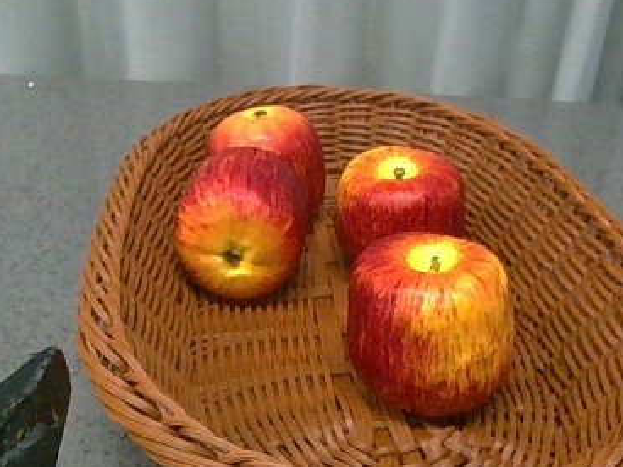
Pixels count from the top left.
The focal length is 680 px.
jaws-to-apple basket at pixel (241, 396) translation: 2.5 centimeters to the left; 14.0 centimeters down; 13.2 centimeters forward.
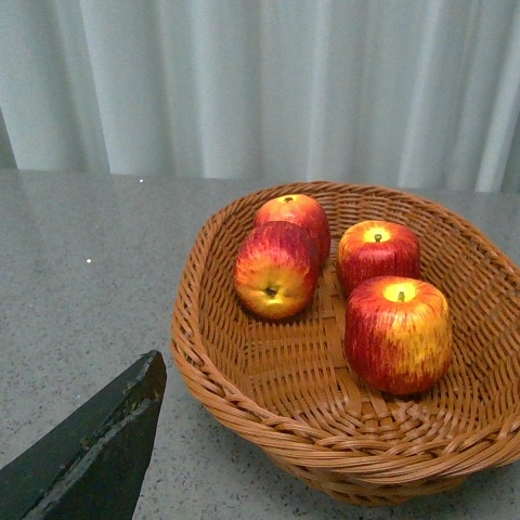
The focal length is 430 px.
jaws-to-apple basket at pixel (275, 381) translation: 2.5 centimeters to the left; 13.9 centimeters down; 13.1 centimeters forward.
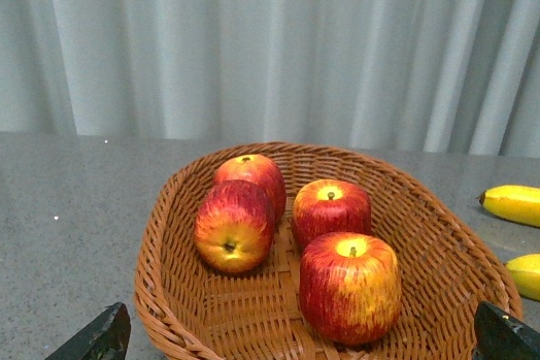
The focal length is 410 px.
jaws-to-apple basket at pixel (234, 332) translation: 2.5 centimeters to the left; 13.9 centimeters down; 13.2 centimeters forward.
